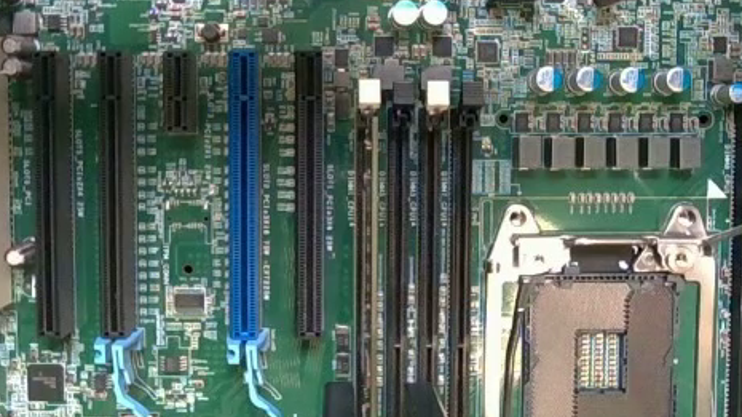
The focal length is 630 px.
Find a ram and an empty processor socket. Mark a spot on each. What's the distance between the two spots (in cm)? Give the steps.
Ram: at (372, 302), depth: about 20.6 cm
Empty processor socket: at (602, 358), depth: about 20.7 cm
Gap in the image plane: about 7.9 cm
Depth gap = 20.7 - 20.6 = 0.1 cm
Straight-line distance = sqrt(gap in the image plane^2 + depth gap^2) = sqrt(7.9^2 + 0.1^2) = 7.9 cm
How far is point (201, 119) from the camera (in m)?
0.205
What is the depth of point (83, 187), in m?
0.204
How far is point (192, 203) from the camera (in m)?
0.205
